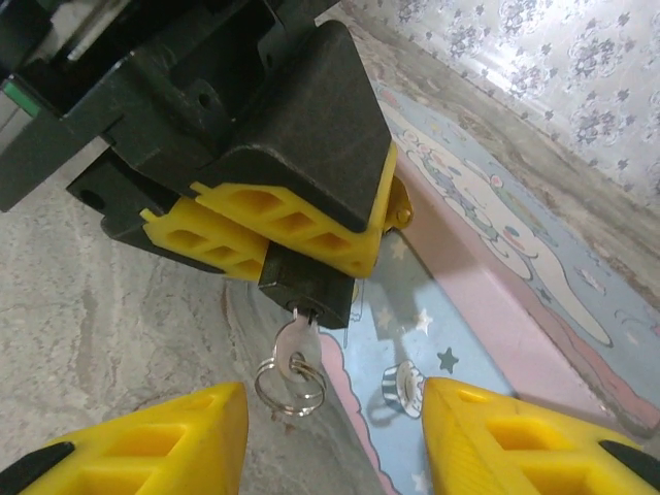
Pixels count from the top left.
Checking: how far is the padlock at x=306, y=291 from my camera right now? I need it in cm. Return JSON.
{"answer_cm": 10.9}
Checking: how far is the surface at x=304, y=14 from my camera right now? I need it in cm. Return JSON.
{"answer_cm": 9.9}
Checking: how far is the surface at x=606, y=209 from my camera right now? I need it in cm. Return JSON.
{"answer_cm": 43.7}
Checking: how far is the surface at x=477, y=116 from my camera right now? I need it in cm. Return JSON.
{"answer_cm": 50.4}
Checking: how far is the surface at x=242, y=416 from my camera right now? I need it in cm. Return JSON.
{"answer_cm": 9.0}
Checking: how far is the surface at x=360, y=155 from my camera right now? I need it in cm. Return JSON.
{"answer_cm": 9.5}
